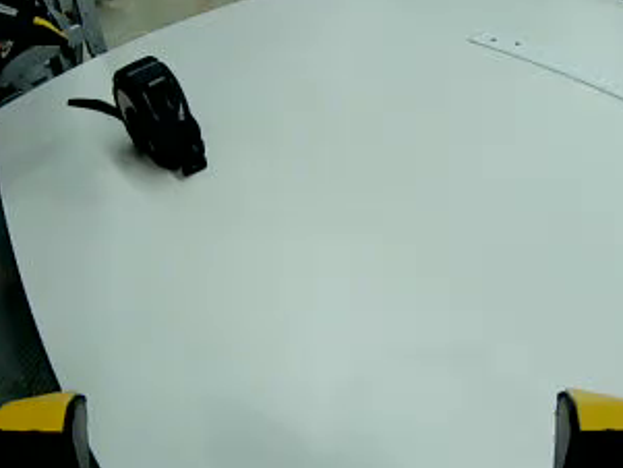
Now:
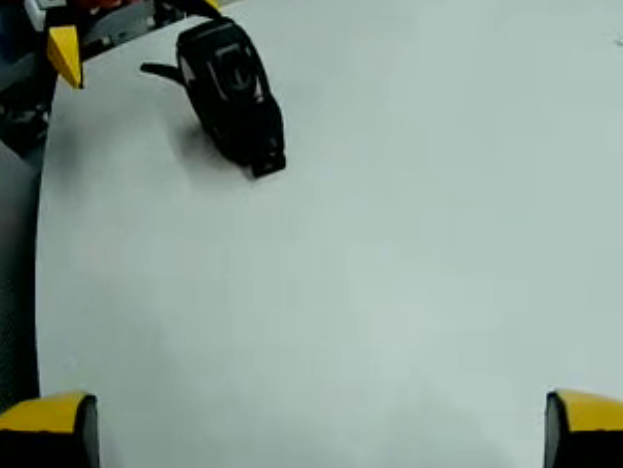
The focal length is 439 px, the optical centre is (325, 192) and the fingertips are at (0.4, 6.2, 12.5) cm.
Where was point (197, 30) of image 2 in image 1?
[131, 67]
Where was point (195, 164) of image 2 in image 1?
[131, 182]
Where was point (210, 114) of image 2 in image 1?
[145, 137]
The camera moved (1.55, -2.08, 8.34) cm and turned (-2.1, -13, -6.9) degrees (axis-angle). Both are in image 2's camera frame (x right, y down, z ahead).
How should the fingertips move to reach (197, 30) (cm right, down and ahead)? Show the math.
Same point in image 1: (131, 67)
Lens distortion: too large to triangulate
Depth ≈ 26.4 cm
Right of the camera ≈ -8.4 cm
Down from the camera ≈ -10.6 cm
Offset = (right, down, depth) − fingertips = (-8.4, -10.6, 26.4) − (0.4, 6.2, 12.5) = (-8.8, -16.8, 13.9) cm
Would the fingertips close on that exact spot? no
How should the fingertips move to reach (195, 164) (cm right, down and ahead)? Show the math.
Same point in image 1: (131, 182)
Lens distortion: too large to triangulate
Depth ≈ 29.4 cm
Right of the camera ≈ -9.0 cm
Down from the camera ≈ -2.0 cm
Offset = (right, down, depth) − fingertips = (-9.0, -2.0, 29.4) − (0.4, 6.2, 12.5) = (-9.4, -8.2, 16.9) cm
Would the fingertips close on that exact spot? no
